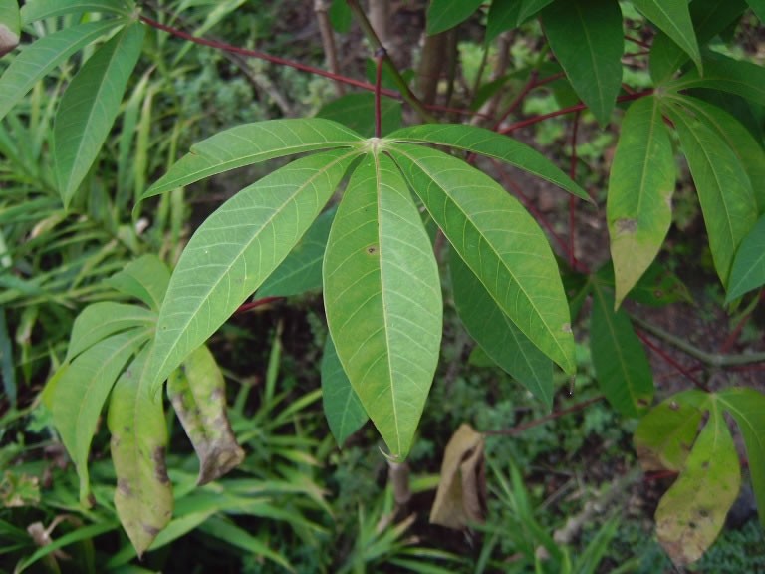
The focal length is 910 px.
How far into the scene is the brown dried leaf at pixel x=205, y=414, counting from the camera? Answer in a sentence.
Along the camera's viewing axis, the brown dried leaf at pixel x=205, y=414 is 21.0 inches out.
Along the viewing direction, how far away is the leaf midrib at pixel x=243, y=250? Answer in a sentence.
The distance from the camera to the leaf midrib at pixel x=243, y=250 is 16.1 inches.
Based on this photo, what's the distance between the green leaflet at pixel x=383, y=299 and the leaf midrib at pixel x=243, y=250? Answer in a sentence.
Taking depth into account, the green leaflet at pixel x=383, y=299 and the leaf midrib at pixel x=243, y=250 are 2.6 inches apart.
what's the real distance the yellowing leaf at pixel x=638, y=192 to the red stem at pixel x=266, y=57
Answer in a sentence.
Taking depth into account, the yellowing leaf at pixel x=638, y=192 and the red stem at pixel x=266, y=57 are 10.0 inches apart.
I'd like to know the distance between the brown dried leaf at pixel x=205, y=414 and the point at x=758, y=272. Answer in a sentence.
Taking depth into account, the brown dried leaf at pixel x=205, y=414 and the point at x=758, y=272 are 12.4 inches apart.
